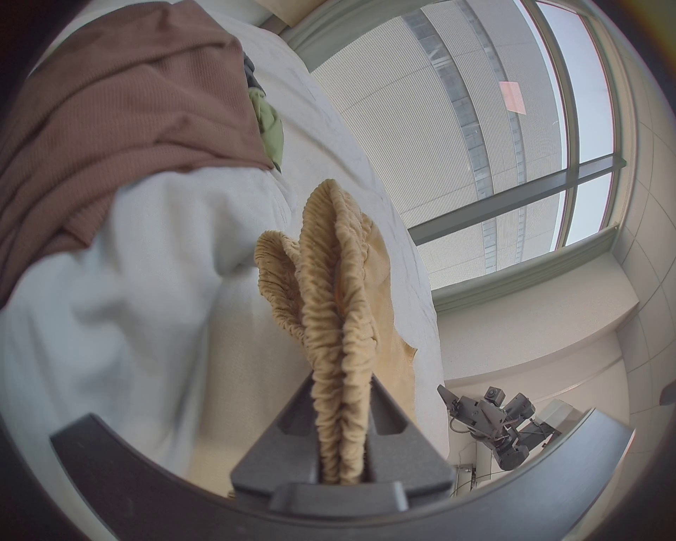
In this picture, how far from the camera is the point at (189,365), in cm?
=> 7.7 cm.
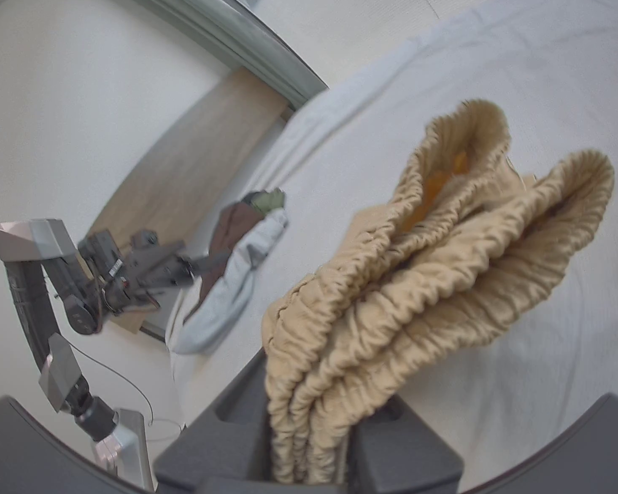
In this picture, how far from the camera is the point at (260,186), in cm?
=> 79.8 cm.
